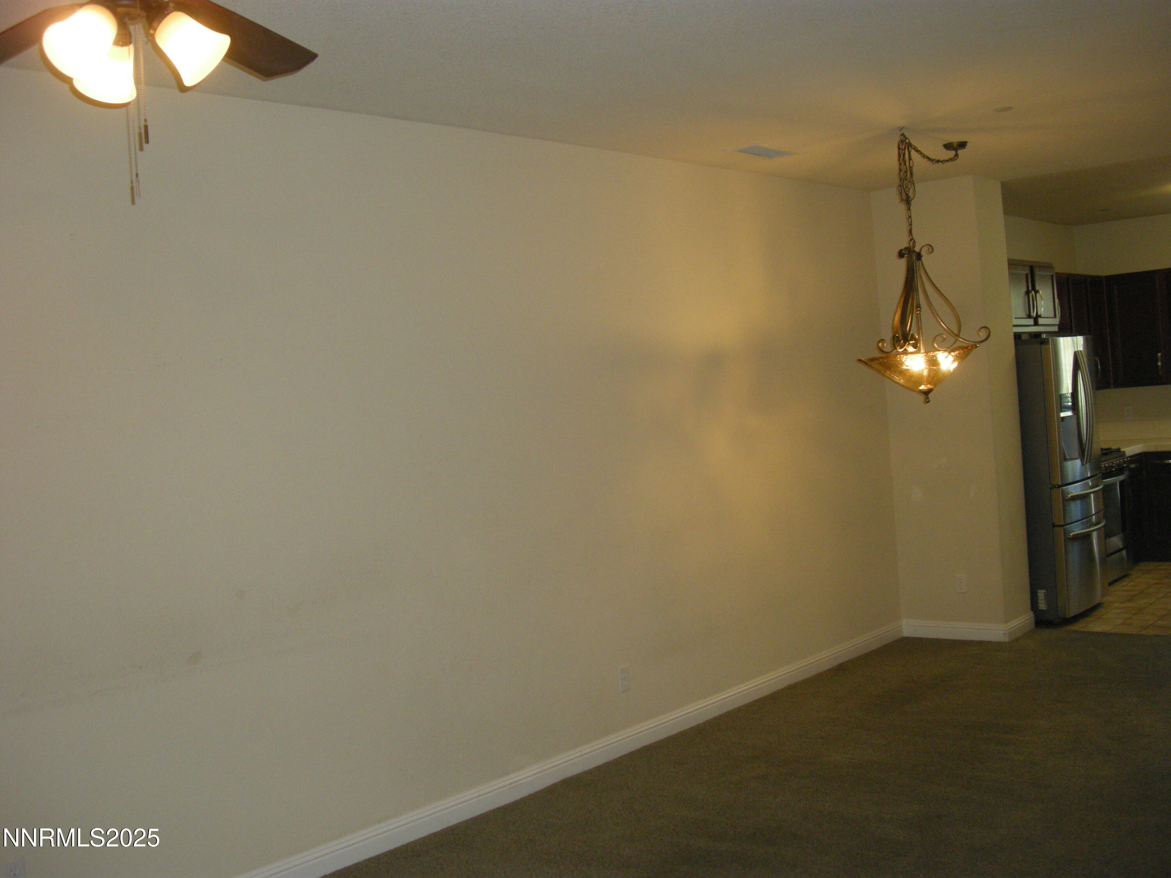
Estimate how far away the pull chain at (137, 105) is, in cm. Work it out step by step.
Endpoints: (132, 21), (138, 197)
True span ≈ 30.9 cm
Apparent span = sqrt((138 - 132)^2 + (197 - 21)^2) = 176 px
Focal length ≈ 1250 px
Distance = focal length * true span / apparent span = 1250 * 30.9 / 176 = 219.5 cm
